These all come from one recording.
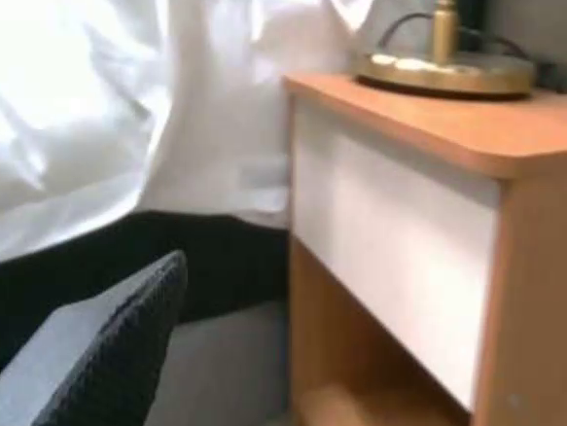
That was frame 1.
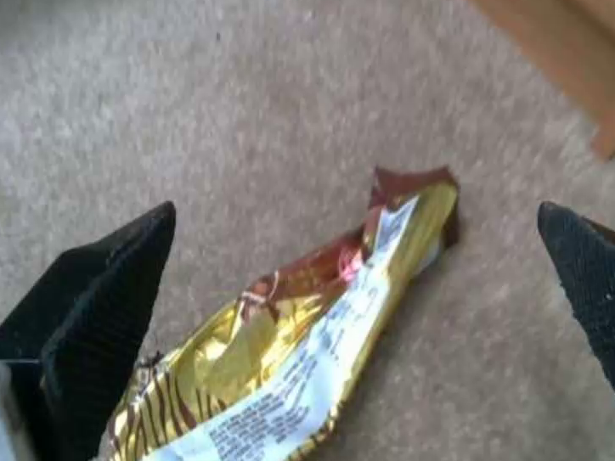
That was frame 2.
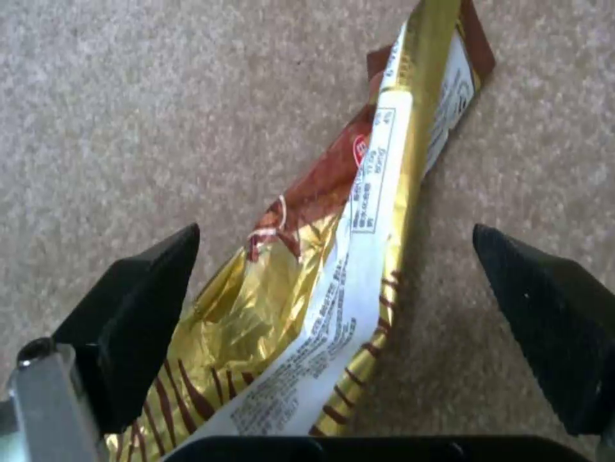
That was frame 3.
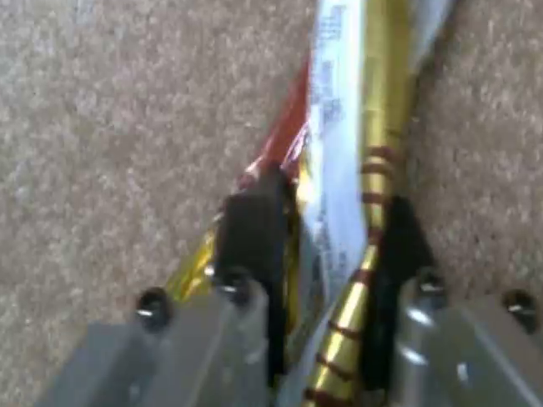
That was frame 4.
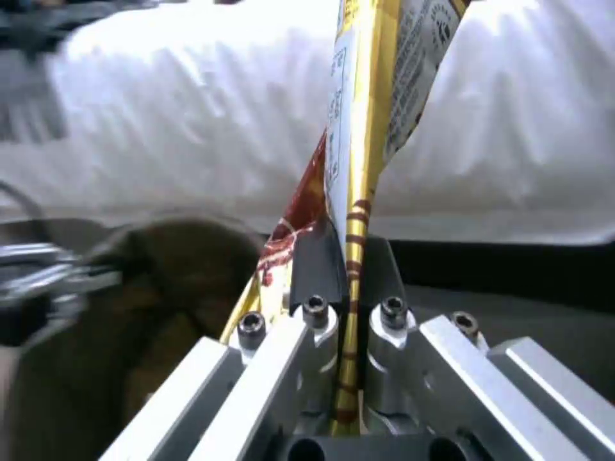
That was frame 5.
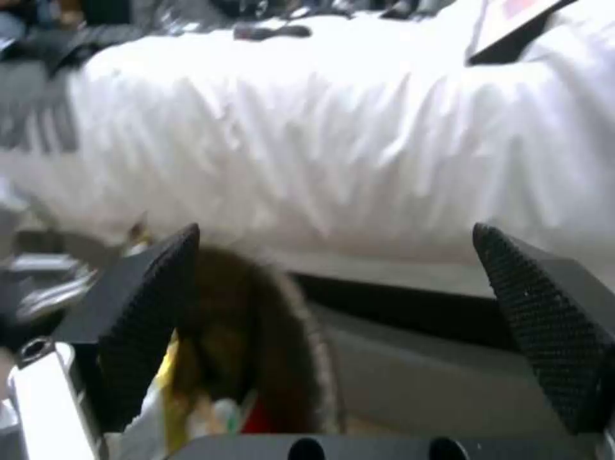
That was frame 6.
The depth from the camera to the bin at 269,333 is 0.317 m.
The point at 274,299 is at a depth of 0.291 m.
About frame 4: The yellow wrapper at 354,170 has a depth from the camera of 0.099 m.
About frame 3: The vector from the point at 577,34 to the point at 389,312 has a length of 0.139 m.
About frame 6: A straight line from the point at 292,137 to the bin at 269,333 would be 0.206 m long.
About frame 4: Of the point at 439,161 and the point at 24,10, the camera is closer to the point at 439,161.
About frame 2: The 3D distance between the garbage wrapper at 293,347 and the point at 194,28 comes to 0.202 m.
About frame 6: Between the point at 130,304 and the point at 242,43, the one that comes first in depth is the point at 130,304.
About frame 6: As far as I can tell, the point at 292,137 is 0.427 m from the camera.
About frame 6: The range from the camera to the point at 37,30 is 0.607 m.
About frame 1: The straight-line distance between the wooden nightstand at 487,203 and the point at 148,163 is 0.317 m.
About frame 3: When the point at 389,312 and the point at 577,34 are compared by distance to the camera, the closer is the point at 389,312.
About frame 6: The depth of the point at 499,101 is 0.342 m.
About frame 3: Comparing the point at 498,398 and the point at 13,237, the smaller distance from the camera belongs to the point at 498,398.
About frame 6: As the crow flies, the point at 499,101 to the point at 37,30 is 0.809 m.
